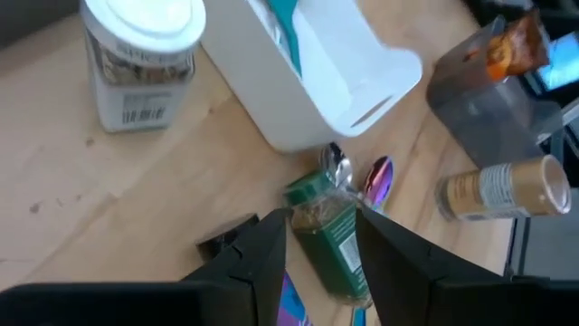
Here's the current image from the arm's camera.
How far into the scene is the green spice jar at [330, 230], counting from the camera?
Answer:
21.5 cm, roughly.
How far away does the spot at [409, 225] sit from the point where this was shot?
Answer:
It's 32.5 cm away.
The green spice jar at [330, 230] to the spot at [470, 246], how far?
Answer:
approx 26.7 cm
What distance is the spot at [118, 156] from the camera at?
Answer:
Estimated at 19.1 cm.
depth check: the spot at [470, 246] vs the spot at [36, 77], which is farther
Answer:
the spot at [470, 246]
